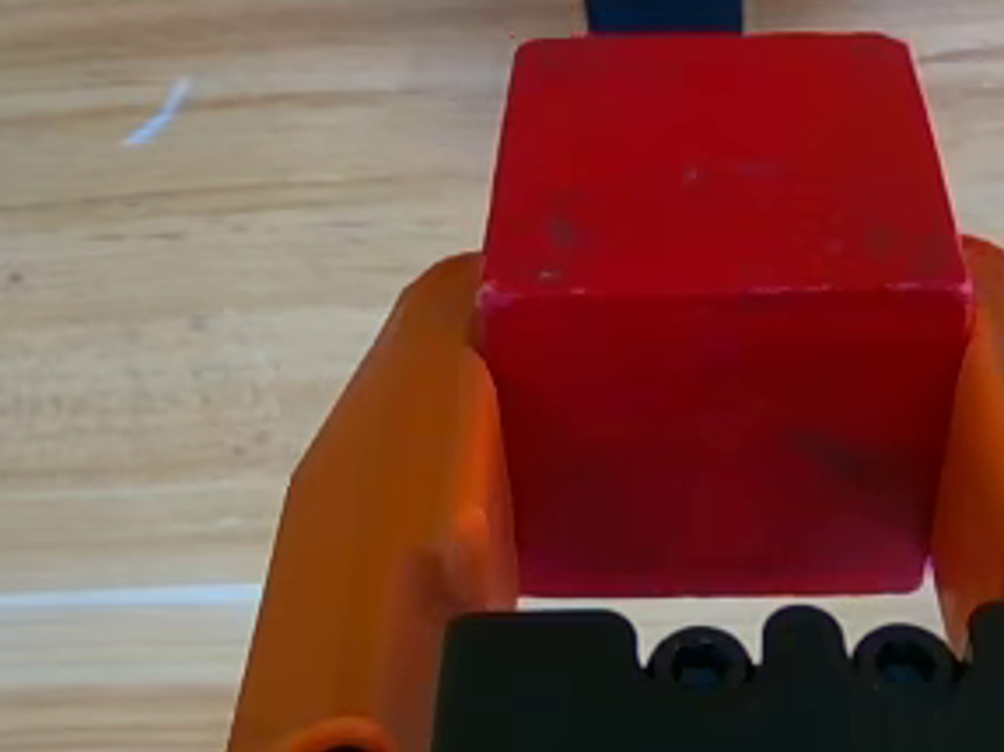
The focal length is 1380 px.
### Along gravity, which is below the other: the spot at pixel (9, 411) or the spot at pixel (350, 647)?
It's the spot at pixel (9, 411).

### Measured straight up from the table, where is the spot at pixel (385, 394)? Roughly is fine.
Its height is 8cm.

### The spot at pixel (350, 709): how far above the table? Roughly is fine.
It's 11cm up.

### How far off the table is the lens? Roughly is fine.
It's 16cm up.

